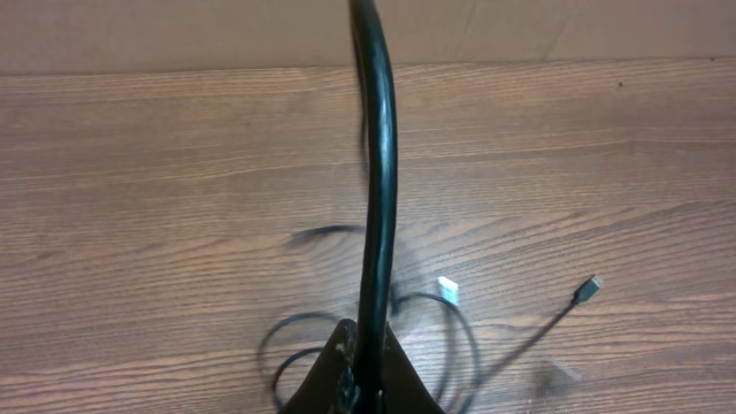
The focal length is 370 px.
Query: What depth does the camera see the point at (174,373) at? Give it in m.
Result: About 0.368 m
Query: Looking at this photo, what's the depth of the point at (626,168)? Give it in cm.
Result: About 51.3 cm
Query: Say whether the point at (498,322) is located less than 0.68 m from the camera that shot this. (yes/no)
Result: Yes
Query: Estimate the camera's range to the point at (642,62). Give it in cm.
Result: About 60.1 cm
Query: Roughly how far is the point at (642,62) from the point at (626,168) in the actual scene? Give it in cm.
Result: About 22.0 cm
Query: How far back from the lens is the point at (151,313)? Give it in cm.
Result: About 38.8 cm
